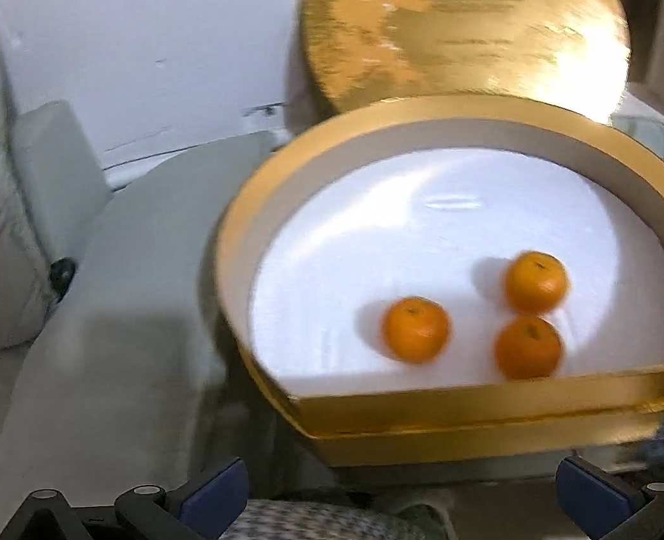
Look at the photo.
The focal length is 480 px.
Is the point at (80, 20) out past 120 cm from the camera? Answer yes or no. No
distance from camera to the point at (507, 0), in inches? 17.9 in
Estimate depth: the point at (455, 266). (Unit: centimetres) 36.8 cm
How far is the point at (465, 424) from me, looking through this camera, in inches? 9.4 in
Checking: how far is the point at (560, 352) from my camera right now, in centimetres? 26.2 cm
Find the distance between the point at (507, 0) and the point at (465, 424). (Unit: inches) 18.5 in
